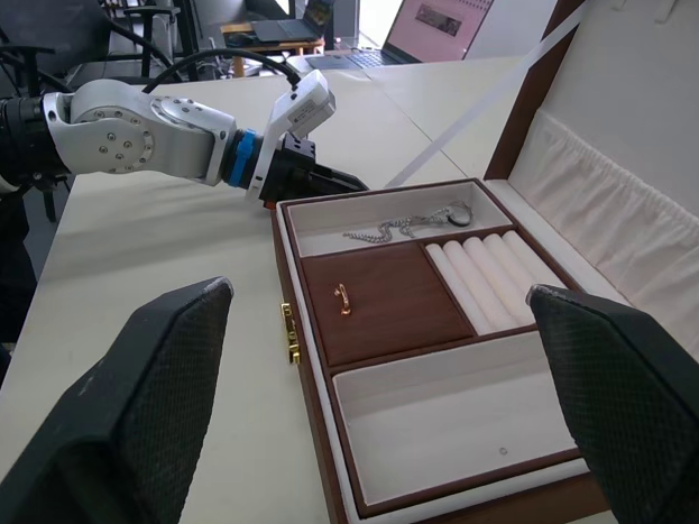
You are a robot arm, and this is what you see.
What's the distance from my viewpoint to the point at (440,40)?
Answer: 109.0 cm.
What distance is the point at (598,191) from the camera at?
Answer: 26.8 cm.
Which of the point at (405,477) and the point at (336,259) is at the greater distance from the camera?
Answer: The point at (336,259).
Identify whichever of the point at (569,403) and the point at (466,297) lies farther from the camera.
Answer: The point at (466,297).
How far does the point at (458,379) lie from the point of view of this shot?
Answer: 21.4 cm.
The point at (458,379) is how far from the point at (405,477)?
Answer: 5.6 cm.
